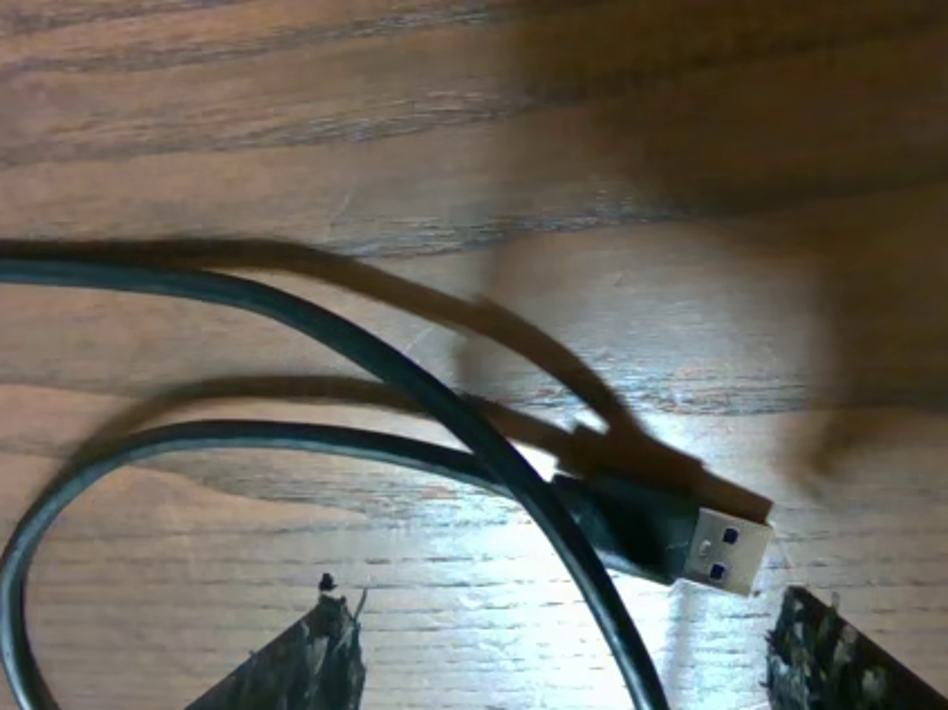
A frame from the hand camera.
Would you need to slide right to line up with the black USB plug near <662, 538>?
Yes
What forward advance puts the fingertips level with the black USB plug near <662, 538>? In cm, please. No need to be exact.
2 centimeters forward.
